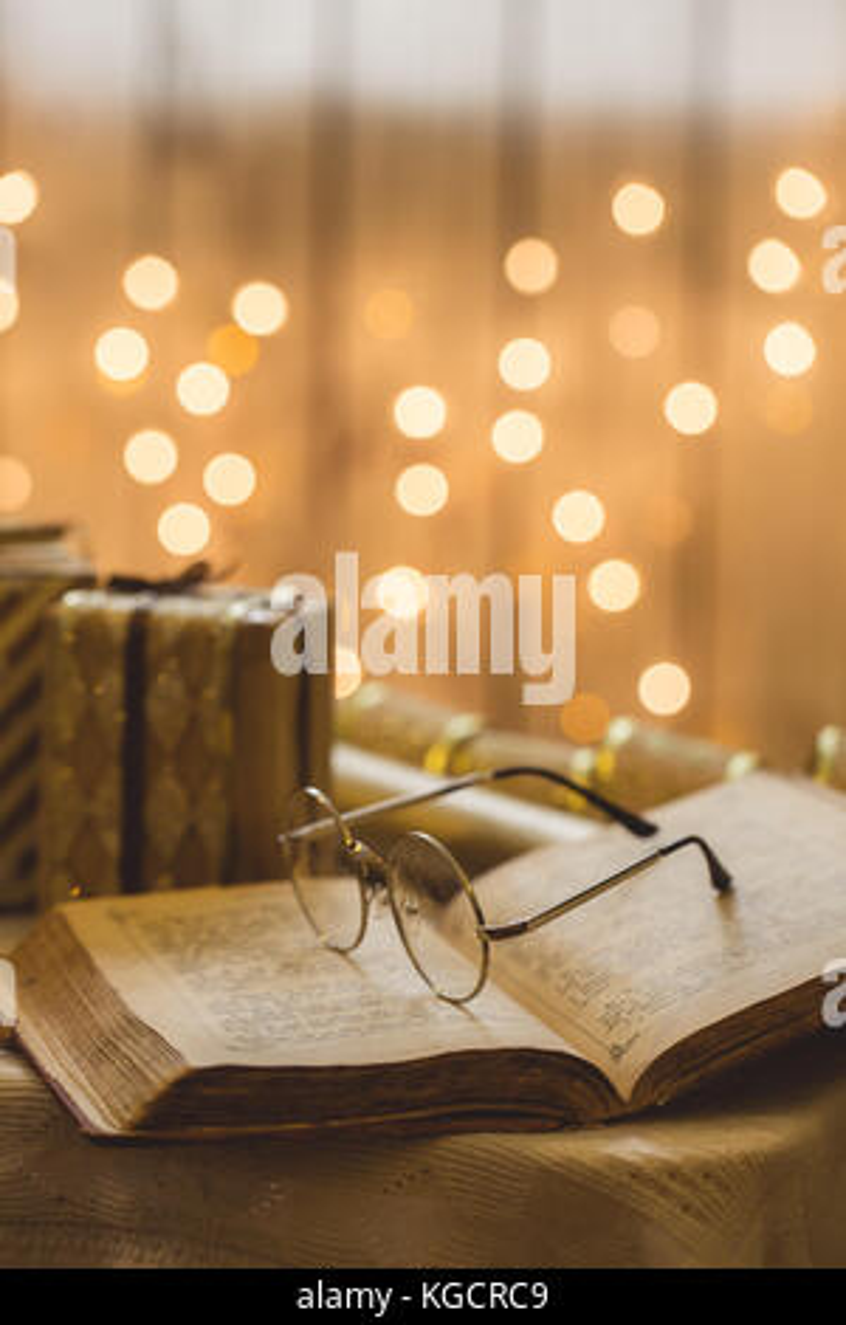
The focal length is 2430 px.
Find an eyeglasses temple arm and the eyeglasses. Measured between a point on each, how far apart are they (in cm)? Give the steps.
Eyeglasses temple arm: at (607, 886), depth ≈ 66.7 cm
Eyeglasses: at (432, 880), depth ≈ 67.4 cm
Gap in the image plane ≈ 4.8 cm
Depth gap = 67.4 − 66.7 = 0.7 cm
Straight-line distance = √(gap in the image plane² + depth gap²) = √(4.8² + 0.7²) = 4.9 cm
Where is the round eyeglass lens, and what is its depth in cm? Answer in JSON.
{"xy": [438, 917], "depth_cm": 72.5}
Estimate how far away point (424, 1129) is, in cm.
62.1
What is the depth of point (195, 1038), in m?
0.628
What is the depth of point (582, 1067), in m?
0.629
